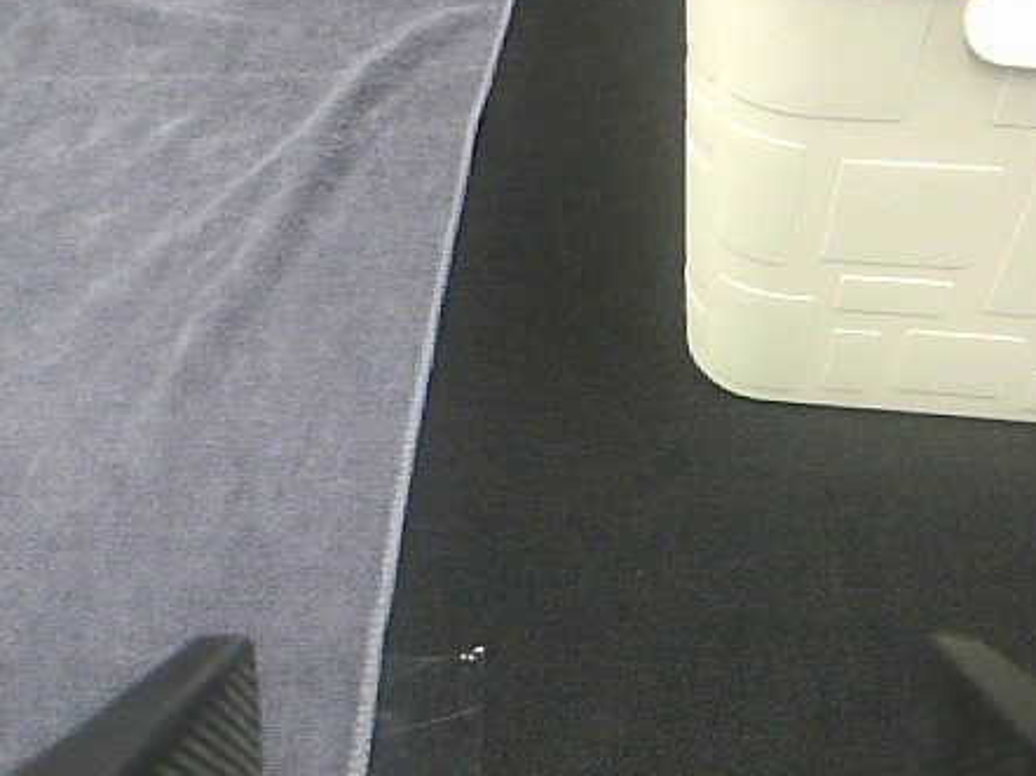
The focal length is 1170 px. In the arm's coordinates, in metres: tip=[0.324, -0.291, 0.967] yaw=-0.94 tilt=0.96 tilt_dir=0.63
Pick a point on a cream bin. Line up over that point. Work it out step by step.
Cream bin: at (1004, 177)
Where the gripper would land: below the picture
Offset right in the picture: about 0.127 m
Offset up in the picture: about 0.206 m
Picture right, in the arm's axes = (cos(yaw), sin(yaw)) = (cos(-0.94), sin(-0.94)) = (0.590, -0.808)
Picture up, in the arm's axes = (-sin(yaw), cos(yaw)) = (0.808, 0.590)
Move = offset right * picture right + offset up * picture up = 0.127 * (0.590, -0.808) + 0.206 * (0.808, 0.590) = (0.241, 0.019) m
Goal = tip + move = (0.324, -0.291) + (0.241, 0.019) = (0.565, -0.272) m
Length of the move = sqrt(0.241^2 + 0.019^2) = 0.242 m
Lined up to begin with (within 0.02 m)? 0.242 >= 0.02, so no
